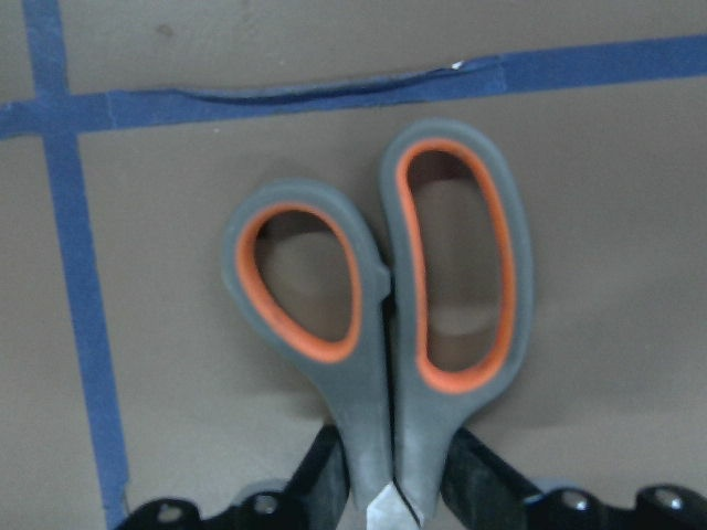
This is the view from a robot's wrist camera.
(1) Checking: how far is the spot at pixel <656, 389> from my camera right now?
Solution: About 141 mm
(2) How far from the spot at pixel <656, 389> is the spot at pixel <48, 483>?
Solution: About 180 mm
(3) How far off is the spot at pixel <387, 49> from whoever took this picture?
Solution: About 130 mm
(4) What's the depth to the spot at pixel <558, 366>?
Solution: About 141 mm
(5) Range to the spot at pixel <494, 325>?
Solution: About 140 mm
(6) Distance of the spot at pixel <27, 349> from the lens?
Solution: About 148 mm
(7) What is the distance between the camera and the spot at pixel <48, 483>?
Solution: About 155 mm
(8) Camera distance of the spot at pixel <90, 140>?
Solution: About 138 mm
